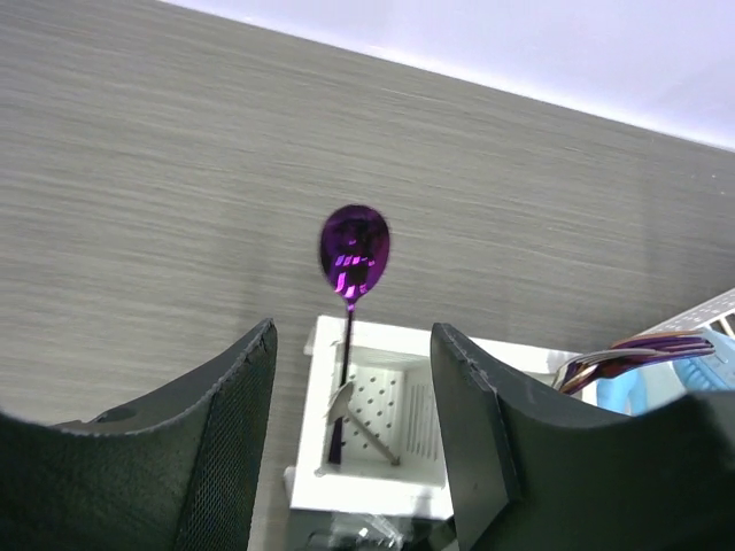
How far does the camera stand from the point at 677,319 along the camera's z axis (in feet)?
1.505

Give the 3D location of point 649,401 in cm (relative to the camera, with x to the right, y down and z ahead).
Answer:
(24.6, 10.8, 39.1)

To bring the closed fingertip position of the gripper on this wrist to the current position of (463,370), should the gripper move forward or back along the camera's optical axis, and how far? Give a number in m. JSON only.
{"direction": "back", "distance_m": 0.043}

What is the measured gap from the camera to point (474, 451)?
0.097m

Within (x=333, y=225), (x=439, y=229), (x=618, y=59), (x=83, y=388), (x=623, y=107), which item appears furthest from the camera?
(x=623, y=107)

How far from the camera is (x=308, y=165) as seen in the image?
1.467ft

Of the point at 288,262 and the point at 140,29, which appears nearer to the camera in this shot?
the point at 288,262

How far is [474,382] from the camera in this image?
0.096 meters

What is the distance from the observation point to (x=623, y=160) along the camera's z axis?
1.751 ft

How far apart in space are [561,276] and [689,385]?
6.25 inches

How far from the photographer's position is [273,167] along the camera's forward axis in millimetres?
439

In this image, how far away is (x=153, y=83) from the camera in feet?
1.445

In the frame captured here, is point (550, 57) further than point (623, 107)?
No

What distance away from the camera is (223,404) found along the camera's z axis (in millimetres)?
89

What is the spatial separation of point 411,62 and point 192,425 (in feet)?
1.728

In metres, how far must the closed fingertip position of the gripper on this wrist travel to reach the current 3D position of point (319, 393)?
0.121

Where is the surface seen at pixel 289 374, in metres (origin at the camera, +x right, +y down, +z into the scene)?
(-0.067, 0.082, 0.384)

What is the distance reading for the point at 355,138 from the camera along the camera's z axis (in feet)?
1.536

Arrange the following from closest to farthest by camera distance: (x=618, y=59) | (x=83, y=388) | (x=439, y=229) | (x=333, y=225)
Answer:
(x=333, y=225) < (x=83, y=388) < (x=439, y=229) < (x=618, y=59)

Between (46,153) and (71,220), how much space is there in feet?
0.234

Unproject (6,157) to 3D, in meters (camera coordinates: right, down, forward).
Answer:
(-0.317, -0.105, 0.391)

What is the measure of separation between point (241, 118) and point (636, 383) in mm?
438

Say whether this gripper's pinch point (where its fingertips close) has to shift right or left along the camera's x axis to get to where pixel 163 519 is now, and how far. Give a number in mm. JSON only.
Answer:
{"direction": "left", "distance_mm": 26}

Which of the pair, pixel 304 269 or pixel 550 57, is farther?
pixel 550 57

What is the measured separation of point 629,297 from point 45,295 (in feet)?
1.816

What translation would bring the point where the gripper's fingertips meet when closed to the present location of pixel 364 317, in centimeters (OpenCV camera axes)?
(0.0, 1.8, 26.3)

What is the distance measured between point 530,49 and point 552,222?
19.0 cm
